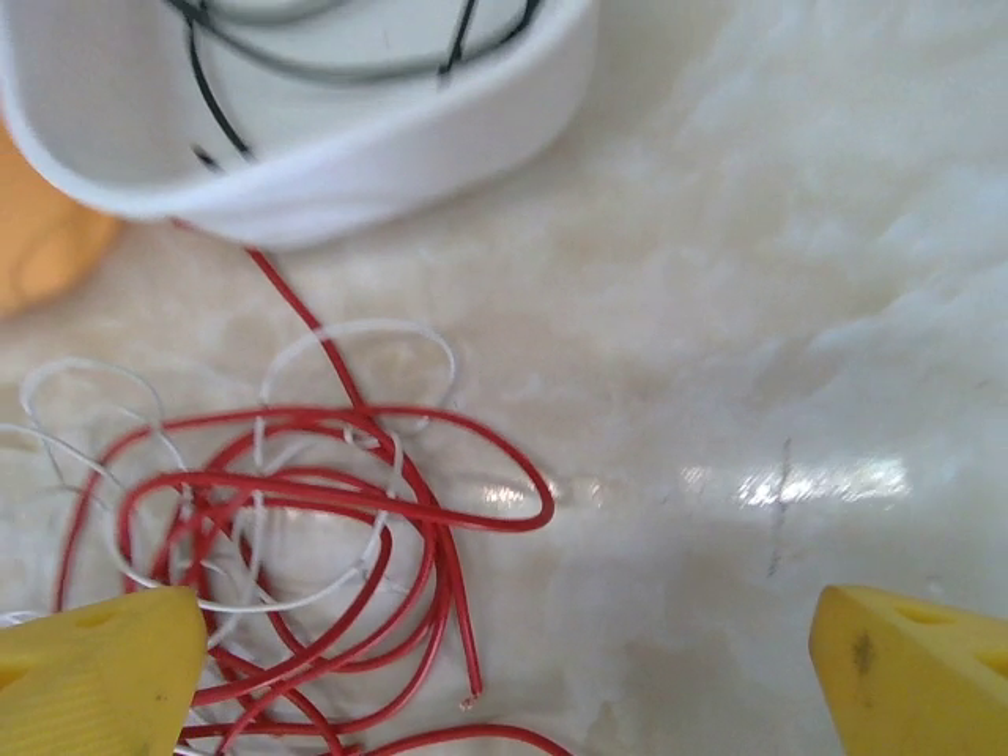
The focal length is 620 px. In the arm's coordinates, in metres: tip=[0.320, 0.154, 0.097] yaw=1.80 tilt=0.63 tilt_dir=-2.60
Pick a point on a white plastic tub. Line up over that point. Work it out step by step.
White plastic tub: at (106, 114)
Spot straight below the gripper: (572, 551)
Gap right in the picture ≈ -0.131 m
Gap up in the picture ≈ 0.128 m
Picture right, in the arm's axes = (cos(yaw), sin(yaw)) = (cos(1.80), sin(1.80)) = (-0.227, 0.974)
Picture up, in the arm's axes = (-sin(yaw), cos(yaw)) = (-0.974, -0.227)
Move = gap right × picture right + gap up × picture up = -0.131 × (-0.227, 0.974) + 0.128 × (-0.974, -0.227) = (-0.095, -0.157) m
Target = tip + move = (0.320, 0.154) + (-0.095, -0.157) = (0.225, -0.003) m
Distance to move = √((-0.095)² + (-0.157)²) = 0.184 m
Lined up before the move (within 0.02 m)? 0.184 ≥ 0.02, so no
